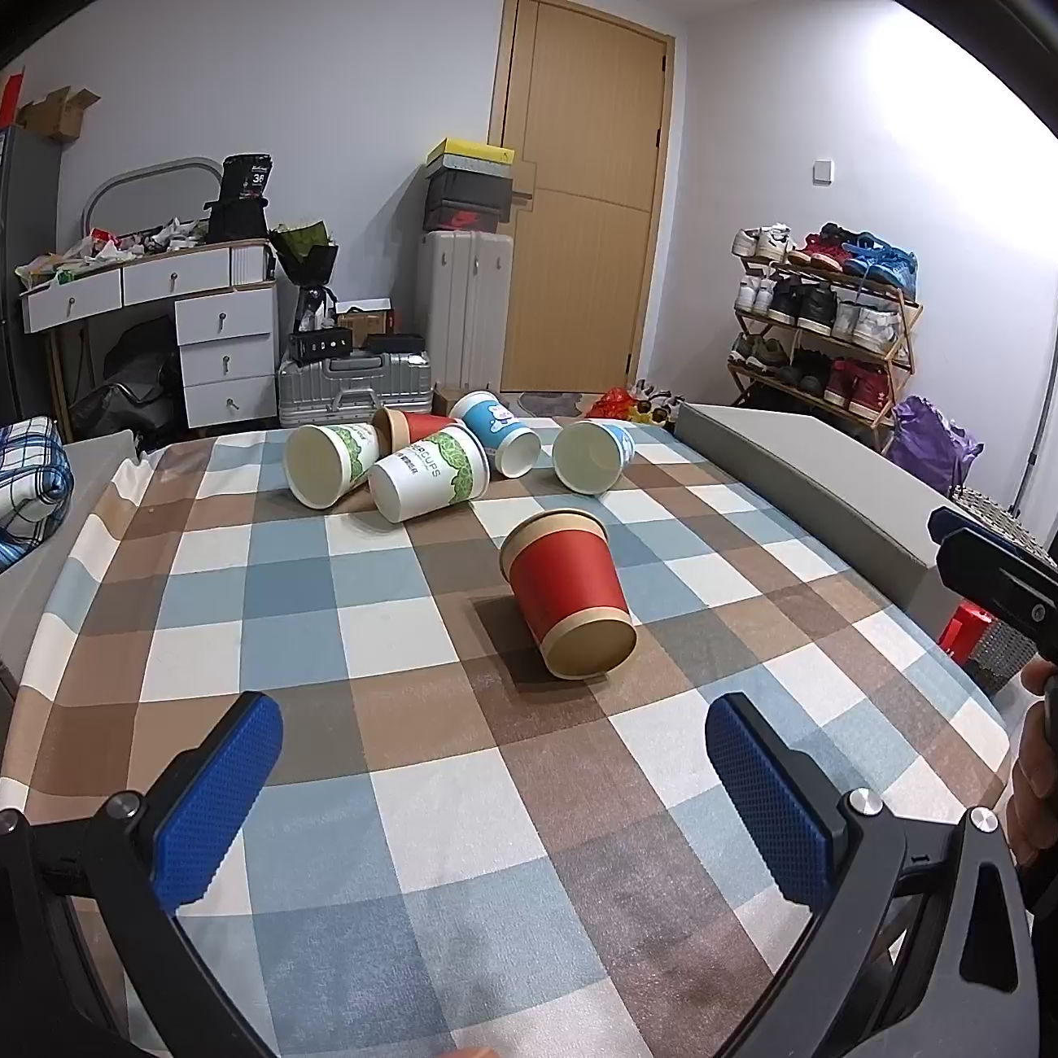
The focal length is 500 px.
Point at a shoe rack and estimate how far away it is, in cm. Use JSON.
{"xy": [898, 361], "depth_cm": 101.9}
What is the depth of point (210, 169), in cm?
123.9
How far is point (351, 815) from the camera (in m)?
0.193
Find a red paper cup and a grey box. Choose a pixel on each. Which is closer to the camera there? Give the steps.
Red paper cup: at (558, 567), depth ≈ 27.4 cm
Grey box: at (328, 391), depth ≈ 137.1 cm
Comparison: 27.4 < 137.1
Answer: red paper cup
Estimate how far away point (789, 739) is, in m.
0.244
